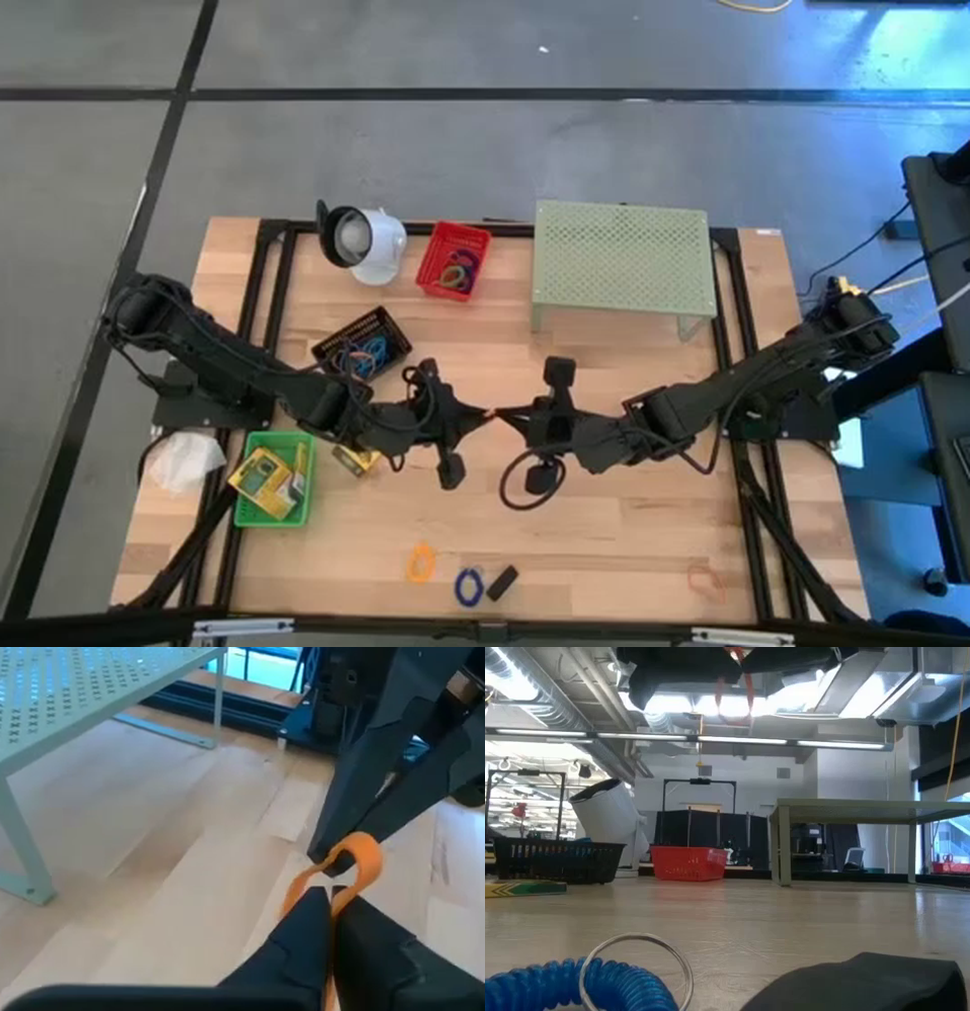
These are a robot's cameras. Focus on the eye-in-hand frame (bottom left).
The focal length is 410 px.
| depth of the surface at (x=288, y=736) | 0.55 meters. |
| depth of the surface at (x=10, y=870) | 0.38 meters. |
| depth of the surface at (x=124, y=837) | 0.42 meters. |
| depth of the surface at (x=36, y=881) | 0.34 meters. |
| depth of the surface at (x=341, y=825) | 0.10 meters. |
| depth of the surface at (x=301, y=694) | 0.67 meters. |
